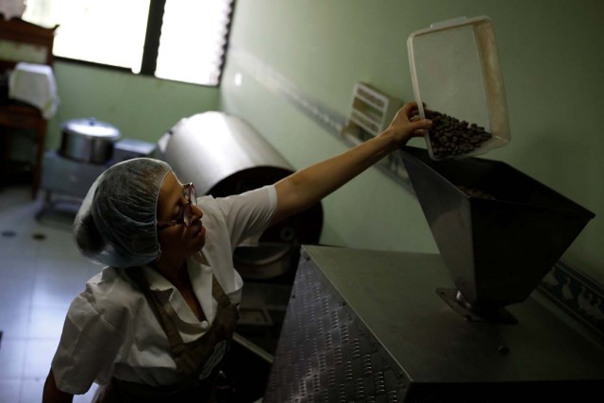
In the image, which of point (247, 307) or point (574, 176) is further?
point (247, 307)

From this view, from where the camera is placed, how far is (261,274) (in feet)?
9.89

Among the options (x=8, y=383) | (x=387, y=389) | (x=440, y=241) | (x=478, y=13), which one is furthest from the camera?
(x=8, y=383)

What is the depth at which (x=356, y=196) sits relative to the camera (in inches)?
125

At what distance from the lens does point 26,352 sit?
3383mm

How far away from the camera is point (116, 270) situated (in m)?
1.72

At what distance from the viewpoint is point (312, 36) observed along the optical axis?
3.94m

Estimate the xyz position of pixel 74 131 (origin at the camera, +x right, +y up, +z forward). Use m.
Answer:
(-1.92, 0.59, 4.94)

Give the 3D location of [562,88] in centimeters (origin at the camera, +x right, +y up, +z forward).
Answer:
(87, 38, 195)

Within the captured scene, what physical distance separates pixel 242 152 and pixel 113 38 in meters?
3.37

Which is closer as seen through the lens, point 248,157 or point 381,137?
point 381,137

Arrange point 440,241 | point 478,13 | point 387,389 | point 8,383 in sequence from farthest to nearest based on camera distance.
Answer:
point 8,383, point 478,13, point 440,241, point 387,389

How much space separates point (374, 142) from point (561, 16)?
30.4 inches

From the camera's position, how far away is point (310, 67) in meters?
3.94

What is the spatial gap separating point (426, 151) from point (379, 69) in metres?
1.27

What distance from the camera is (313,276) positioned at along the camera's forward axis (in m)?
1.90

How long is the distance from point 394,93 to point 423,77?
1.02 meters

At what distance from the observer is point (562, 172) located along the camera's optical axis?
1924mm

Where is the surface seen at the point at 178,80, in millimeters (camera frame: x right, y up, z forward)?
(-1296, 1271, 6172)

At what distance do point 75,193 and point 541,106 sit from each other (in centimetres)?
416

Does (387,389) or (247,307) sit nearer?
(387,389)

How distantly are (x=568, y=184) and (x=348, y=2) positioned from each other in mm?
1999

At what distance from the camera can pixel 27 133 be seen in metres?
5.62
